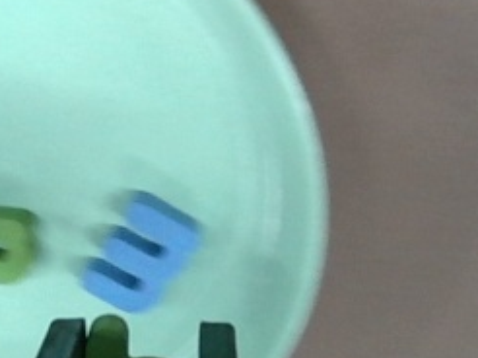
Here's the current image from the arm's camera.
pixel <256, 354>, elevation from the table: 27 millimetres
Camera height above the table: 209 millimetres
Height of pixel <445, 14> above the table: 0 millimetres
